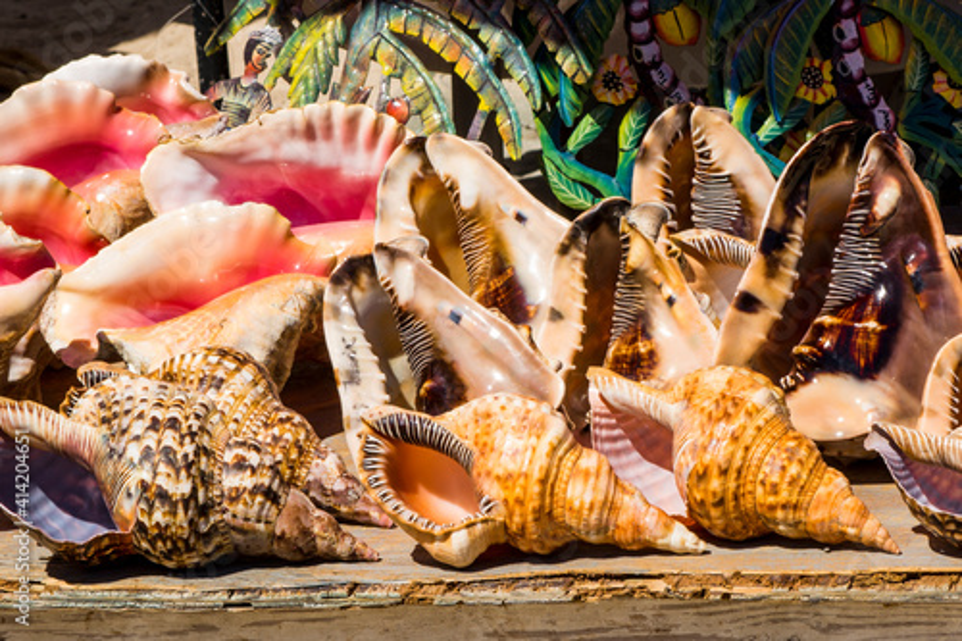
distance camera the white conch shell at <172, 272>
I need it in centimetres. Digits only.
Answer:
128.7
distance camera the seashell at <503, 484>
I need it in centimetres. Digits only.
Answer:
102.5
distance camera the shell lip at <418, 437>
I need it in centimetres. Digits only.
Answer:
104.5
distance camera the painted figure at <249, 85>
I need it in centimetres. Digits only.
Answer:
157.7
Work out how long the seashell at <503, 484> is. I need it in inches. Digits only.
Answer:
8.3
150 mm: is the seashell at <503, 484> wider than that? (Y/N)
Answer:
N.
